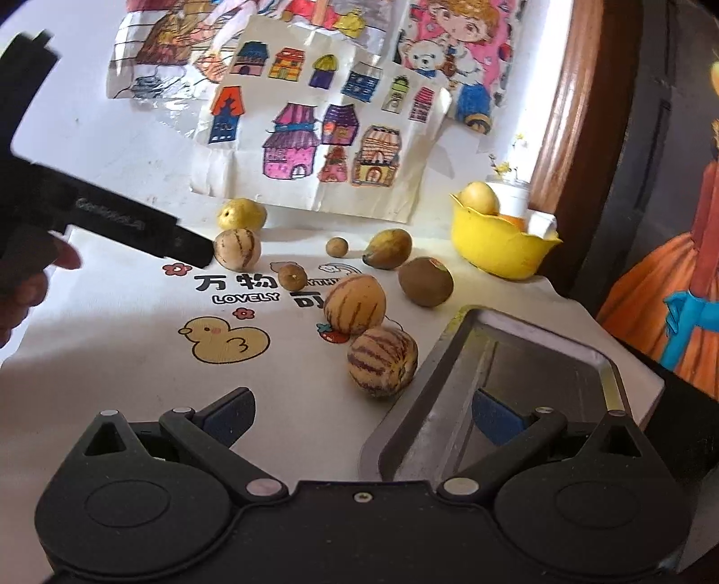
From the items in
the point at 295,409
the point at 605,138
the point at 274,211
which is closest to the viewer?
the point at 295,409

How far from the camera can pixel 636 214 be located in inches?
22.94

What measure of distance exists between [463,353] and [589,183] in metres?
0.573

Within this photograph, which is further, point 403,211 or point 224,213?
point 403,211

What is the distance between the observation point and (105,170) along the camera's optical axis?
312mm

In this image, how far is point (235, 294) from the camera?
300 millimetres

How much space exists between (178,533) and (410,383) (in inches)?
7.97

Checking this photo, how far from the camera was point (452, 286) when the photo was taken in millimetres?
360

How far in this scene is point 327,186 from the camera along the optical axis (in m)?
0.471

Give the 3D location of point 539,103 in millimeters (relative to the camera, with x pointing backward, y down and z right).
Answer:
(-517, -418, 357)

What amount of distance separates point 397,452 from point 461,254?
16.95 inches

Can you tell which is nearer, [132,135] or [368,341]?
[368,341]

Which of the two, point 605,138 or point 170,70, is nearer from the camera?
point 170,70

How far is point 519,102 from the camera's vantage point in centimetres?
53.6

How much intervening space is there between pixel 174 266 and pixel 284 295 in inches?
5.01

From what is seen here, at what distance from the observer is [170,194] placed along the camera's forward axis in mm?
379

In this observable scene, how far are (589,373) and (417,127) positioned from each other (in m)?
0.441

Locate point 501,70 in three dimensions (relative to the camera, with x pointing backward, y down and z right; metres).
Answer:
(-0.483, -0.459, 0.266)

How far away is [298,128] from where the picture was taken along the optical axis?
40.7cm

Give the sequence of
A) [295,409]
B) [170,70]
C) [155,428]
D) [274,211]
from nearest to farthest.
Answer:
[155,428], [295,409], [170,70], [274,211]

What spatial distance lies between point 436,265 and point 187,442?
328mm

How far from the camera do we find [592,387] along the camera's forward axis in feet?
0.935

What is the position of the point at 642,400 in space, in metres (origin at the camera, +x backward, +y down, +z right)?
(-0.304, 0.115, 0.354)
